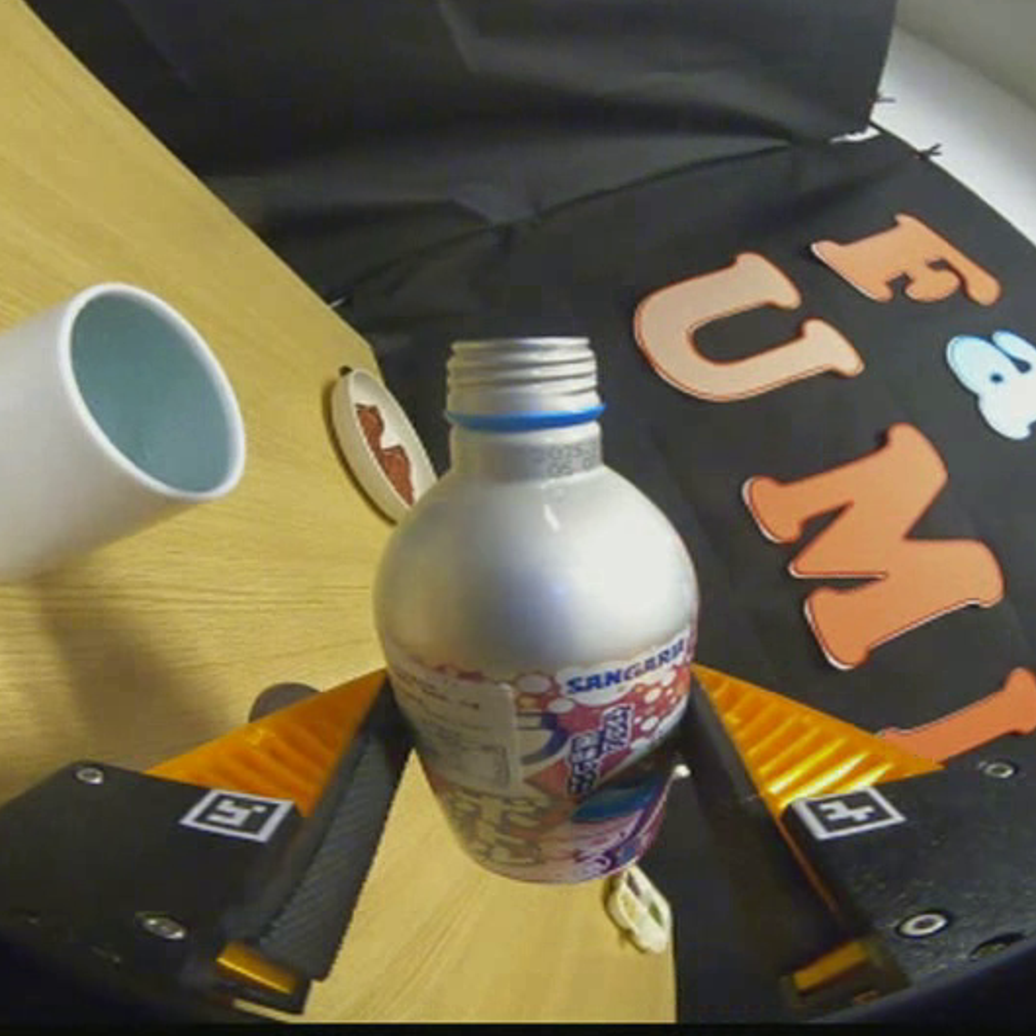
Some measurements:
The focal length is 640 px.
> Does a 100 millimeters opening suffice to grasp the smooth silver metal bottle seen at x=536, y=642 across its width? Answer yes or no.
Yes.
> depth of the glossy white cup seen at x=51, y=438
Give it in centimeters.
11.8 centimeters, roughly.
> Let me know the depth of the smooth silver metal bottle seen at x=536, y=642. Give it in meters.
0.101 meters, roughly.
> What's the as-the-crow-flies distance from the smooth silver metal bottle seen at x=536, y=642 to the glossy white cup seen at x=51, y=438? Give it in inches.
Around 4.7 inches, point to point.
